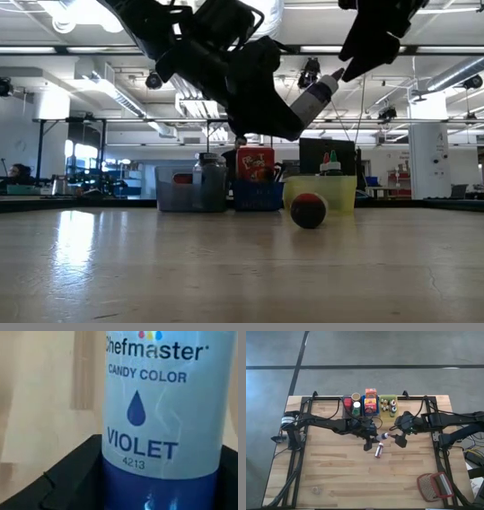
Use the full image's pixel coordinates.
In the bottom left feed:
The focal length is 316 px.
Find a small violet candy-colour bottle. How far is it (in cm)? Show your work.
Location: (169, 382)
Opposite edges: (105, 380), (228, 385)
Size in pixels = √((228 - 105)² + (385 - 380)²) = 123 px
Physical size ≈ 3.1 cm
Distance from the camera = focal length × physical size / size in pixels = 316 × 3.1 / 123 = 8.0 cm
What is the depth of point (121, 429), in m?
0.080
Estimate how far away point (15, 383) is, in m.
0.251
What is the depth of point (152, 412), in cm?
7.5
